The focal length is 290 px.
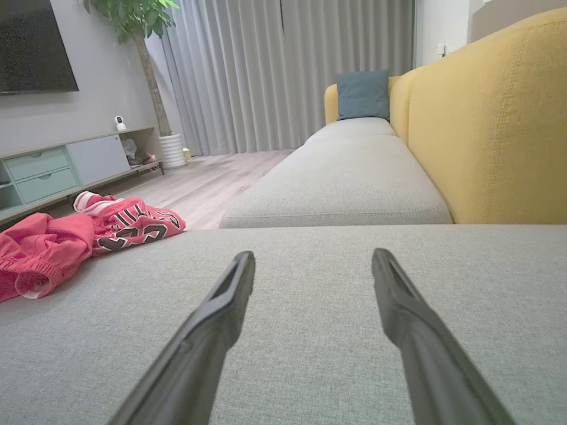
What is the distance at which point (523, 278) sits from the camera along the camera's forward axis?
266 mm

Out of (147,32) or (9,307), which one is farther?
(147,32)

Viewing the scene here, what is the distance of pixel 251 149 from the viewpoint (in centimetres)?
405.0

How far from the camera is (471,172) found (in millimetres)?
549

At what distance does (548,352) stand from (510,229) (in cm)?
25.0

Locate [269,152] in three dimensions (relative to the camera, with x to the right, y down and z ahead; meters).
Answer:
(-0.170, -0.761, 3.824)

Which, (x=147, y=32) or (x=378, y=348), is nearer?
(x=378, y=348)

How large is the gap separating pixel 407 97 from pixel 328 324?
1574mm

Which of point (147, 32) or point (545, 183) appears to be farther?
point (147, 32)

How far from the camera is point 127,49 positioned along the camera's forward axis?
332.4 centimetres

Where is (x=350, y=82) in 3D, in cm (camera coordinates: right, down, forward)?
(60.4, -116.5, 265.4)

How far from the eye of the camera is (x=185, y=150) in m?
3.799

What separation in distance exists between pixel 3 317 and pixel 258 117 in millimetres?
3770

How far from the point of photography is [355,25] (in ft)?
10.795

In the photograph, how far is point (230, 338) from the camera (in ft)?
0.269

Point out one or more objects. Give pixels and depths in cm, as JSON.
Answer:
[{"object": "low TV cabinet", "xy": [20, 177], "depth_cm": 196.8}]

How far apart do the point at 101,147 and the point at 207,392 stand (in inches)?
114.25

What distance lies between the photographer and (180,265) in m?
0.406
